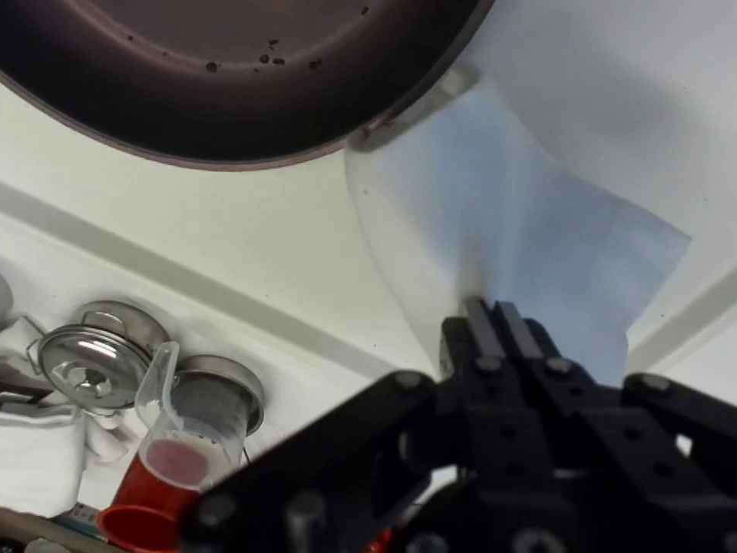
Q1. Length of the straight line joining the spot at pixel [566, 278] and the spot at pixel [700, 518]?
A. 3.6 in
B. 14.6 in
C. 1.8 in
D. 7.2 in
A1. A. 3.6 in

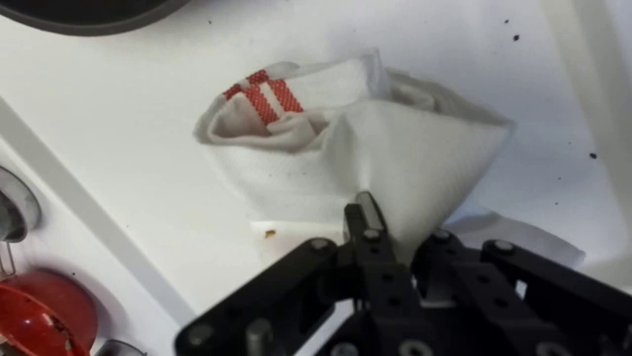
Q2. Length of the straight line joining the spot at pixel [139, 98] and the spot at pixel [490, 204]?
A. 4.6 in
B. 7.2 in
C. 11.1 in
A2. C. 11.1 in

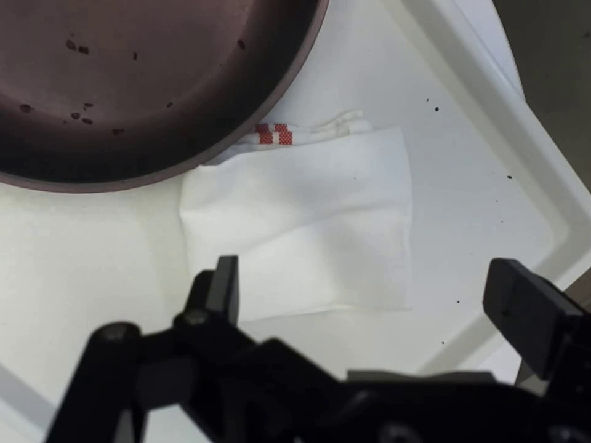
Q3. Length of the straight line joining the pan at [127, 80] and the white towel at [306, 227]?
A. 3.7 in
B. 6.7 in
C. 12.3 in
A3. B. 6.7 in

